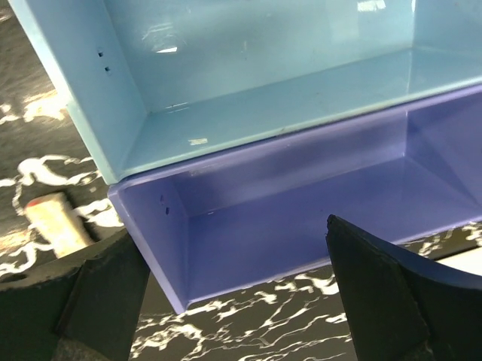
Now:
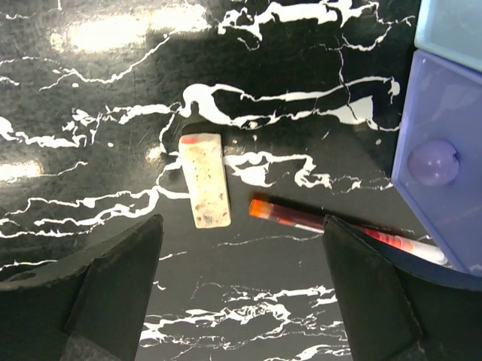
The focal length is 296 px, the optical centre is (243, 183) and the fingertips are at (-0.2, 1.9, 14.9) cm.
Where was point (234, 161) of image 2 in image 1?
[84, 211]
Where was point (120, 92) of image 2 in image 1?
out of view
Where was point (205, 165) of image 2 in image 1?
[52, 219]
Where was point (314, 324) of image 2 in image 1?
[229, 337]
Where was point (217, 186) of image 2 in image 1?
[70, 234]
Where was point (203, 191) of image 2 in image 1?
[60, 240]
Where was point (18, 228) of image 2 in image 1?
out of view
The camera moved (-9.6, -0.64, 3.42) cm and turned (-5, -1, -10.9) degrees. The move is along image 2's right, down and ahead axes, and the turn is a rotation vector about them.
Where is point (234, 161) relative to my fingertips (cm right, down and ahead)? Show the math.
Same point in image 1: (84, 211)
Lens distortion: small
With the camera's turn undone = (84, 211) rotated by (5, 1, 10.9) degrees = (91, 155)
Parallax in x = 91 - 234 = -143 px
Pixels from centre = 91 - 243 = -152 px
Depth = (focal length × move right - pixels from centre × move ahead) / parallax = (296 × (-9.6) - (-152) × 3.42) / (-143) = (-2841.6 - (-519.84)) / (-143) = -2321.76 / (-143) = 16.2 cm
Right of the camera = (x - centre x) × depth / focal length = (234 - 243) × 16.2 / 296 = -0.5 cm
Down from the camera = (y - centre y) × depth / focal length = (161 - 183) × 16.2 / 296 = -1.2 cm
From the fingertips = (right, down, depth) - fingertips = (-0.5, -1.2, 16.2) - (-0.2, 1.9, 14.9) = (-0.3, -3.1, 1.3) cm
Is that point where the fingertips would close? no
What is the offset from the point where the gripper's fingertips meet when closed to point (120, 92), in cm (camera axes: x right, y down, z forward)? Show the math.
Same point in image 1: out of view, so can't triangulate
Depth by eye ≈ 13.7 cm
Right of the camera = (x - centre x) × depth / focal length = (120 - 243) × 13.7 / 296 = -5.7 cm
Down from the camera = (y - centre y) × depth / focal length = (92 - 183) × 13.7 / 296 = -4.2 cm
From the fingertips = (right, down, depth) - fingertips = (-5.7, -4.2, 13.7) - (-0.2, 1.9, 14.9) = (-5.5, -6.1, -1.2) cm
Is that point where the fingertips would close? no
